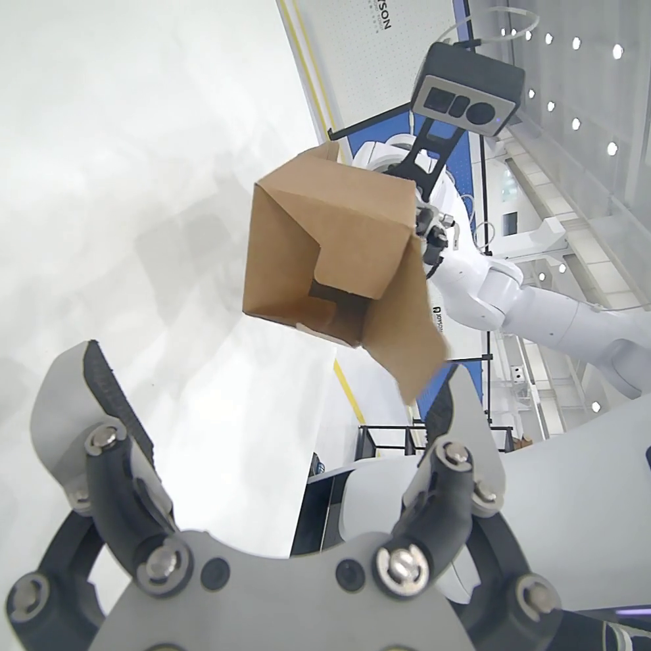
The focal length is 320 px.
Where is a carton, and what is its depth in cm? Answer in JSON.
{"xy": [335, 268], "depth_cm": 16.7}
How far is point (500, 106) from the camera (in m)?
0.190
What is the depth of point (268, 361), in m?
0.367
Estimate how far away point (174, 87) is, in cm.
25.5
